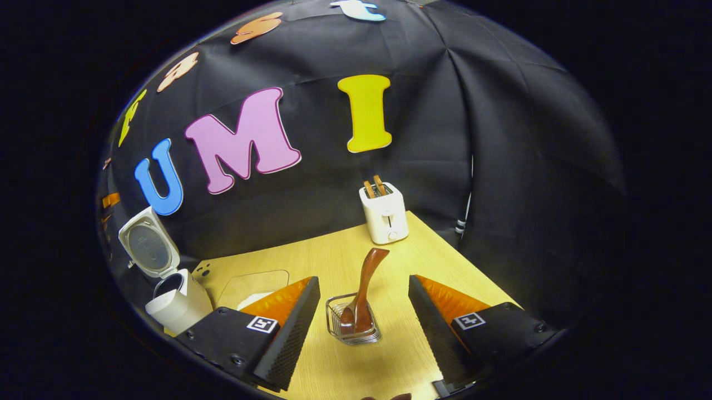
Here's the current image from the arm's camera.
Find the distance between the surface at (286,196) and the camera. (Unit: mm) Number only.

570

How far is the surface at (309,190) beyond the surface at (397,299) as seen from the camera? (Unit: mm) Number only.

265

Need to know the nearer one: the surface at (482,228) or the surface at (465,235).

surface at (482,228)

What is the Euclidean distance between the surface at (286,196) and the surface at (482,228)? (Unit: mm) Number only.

712

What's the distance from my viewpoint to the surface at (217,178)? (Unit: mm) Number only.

443

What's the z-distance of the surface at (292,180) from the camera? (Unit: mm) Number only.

545

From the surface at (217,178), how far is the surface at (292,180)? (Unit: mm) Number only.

266

